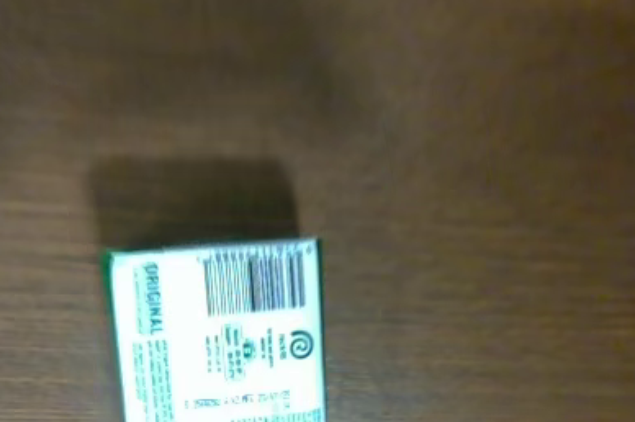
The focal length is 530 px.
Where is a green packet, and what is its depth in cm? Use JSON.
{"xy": [225, 396], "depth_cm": 14.0}
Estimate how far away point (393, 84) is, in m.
0.17
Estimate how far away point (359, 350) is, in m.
0.17
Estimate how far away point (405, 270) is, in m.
0.17
